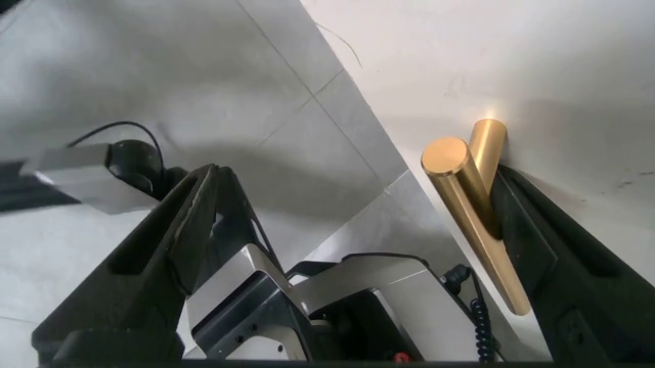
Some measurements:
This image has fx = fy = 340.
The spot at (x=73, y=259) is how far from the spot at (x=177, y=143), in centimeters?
About 30.1 centimeters.
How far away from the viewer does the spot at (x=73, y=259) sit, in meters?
It's 0.653 meters away.
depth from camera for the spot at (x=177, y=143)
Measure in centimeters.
Its depth is about 67.8 centimeters.
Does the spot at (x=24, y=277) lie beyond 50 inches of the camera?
Nope
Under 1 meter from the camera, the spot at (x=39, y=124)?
Yep
